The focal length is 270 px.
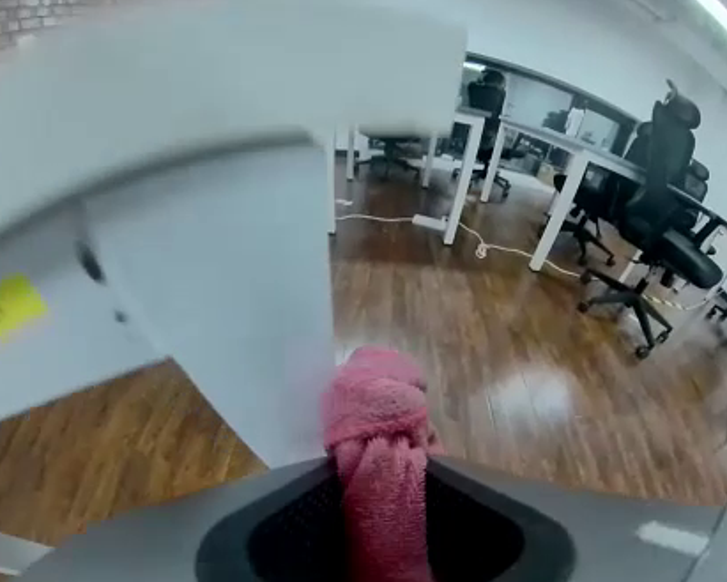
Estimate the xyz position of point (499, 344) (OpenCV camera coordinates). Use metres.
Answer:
(0.554, 0.207, 0.997)

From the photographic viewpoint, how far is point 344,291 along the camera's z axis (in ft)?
3.94

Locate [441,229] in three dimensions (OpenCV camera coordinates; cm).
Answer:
(51.8, -42.4, 176.0)

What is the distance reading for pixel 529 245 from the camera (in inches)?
68.27

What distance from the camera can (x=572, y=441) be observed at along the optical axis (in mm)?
667

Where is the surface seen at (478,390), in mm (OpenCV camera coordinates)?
(396, 334, 830)

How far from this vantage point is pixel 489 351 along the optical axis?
38.07 inches

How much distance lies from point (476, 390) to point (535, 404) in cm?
22.6

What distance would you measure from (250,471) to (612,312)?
1917 mm

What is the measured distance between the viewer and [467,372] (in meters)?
0.89

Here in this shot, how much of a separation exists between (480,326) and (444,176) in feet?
7.56

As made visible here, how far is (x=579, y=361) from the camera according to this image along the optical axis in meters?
0.93

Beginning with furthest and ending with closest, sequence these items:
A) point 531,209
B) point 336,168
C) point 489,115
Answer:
point 336,168
point 531,209
point 489,115

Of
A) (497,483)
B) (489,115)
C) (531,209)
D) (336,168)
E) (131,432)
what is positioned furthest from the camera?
(336,168)

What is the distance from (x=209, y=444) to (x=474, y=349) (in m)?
0.97

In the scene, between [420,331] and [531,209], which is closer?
[420,331]

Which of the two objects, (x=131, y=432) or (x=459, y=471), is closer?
(x=459, y=471)

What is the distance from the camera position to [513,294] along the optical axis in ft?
4.15

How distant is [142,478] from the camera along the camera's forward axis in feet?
1.74

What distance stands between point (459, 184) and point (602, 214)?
3.863ft

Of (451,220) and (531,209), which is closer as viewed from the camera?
(451,220)

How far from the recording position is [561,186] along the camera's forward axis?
173.2 cm

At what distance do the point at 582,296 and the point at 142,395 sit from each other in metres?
2.16
